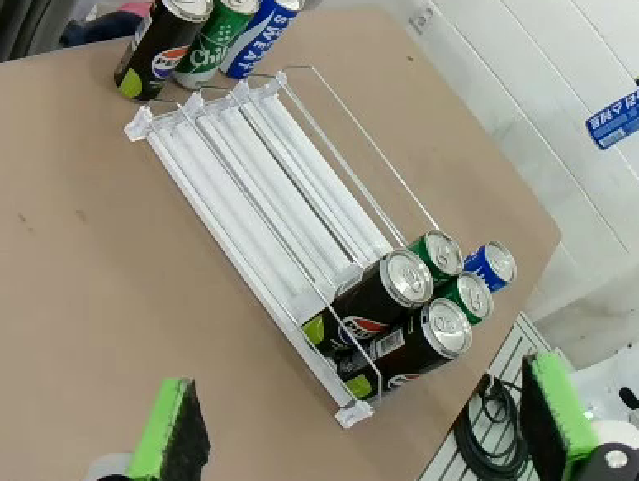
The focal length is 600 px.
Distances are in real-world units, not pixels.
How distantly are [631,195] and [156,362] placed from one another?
185.6 centimetres

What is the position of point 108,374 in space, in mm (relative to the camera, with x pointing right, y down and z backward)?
(-176, 112, -469)

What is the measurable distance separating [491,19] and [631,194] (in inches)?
31.02

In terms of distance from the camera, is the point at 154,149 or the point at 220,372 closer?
the point at 220,372

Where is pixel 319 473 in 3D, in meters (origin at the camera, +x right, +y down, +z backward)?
(-0.003, 0.221, -0.540)

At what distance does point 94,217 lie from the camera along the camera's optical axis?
530mm

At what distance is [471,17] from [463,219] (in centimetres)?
132.7

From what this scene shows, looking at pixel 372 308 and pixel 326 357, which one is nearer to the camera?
pixel 372 308

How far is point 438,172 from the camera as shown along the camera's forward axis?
92.2cm

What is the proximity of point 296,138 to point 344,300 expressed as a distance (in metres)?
0.278

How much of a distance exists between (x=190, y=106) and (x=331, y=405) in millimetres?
349

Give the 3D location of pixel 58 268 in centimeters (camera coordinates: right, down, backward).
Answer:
(-22.5, 2.7, -48.4)

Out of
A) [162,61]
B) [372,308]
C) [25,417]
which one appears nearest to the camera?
[25,417]

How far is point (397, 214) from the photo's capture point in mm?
805

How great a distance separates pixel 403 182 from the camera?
0.846 m

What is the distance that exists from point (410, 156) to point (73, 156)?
1.704ft

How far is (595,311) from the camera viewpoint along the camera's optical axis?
2.109 metres

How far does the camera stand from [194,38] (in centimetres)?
57.6

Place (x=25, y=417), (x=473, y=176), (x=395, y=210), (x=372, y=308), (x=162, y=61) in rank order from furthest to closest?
(x=473, y=176)
(x=395, y=210)
(x=162, y=61)
(x=372, y=308)
(x=25, y=417)

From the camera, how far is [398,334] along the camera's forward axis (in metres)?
0.531

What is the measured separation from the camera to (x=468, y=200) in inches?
36.89

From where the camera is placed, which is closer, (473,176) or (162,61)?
(162,61)

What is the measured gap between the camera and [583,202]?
1988 millimetres
